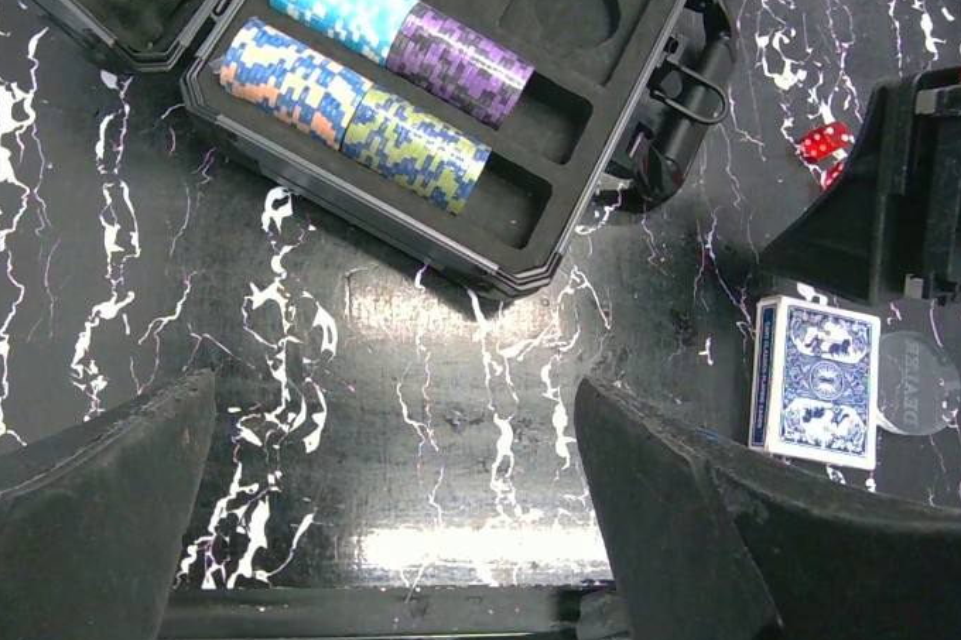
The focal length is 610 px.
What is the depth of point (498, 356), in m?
0.35
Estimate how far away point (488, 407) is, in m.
0.34
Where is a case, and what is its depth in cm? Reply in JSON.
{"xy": [631, 76], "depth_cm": 32.5}
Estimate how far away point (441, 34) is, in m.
0.30
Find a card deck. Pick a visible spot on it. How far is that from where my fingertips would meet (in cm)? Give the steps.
Where the fingertips would meet: pixel (391, 388), depth ≈ 14.9 cm
Card deck: pixel (814, 401), depth ≈ 34.5 cm
Ahead = object depth - fingertip depth = 34.5 - 14.9 = 19.6 cm
Right of the fingertips ≈ 23.8 cm
Down from the fingertips ≈ 3.2 cm
Distance = sqrt(ahead^2 + right^2 + down^2) = sqrt(19.6^2 + 23.8^2 + 3.2^2) = 31.0 cm
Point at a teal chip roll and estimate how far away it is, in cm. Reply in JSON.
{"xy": [344, 2], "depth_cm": 29.7}
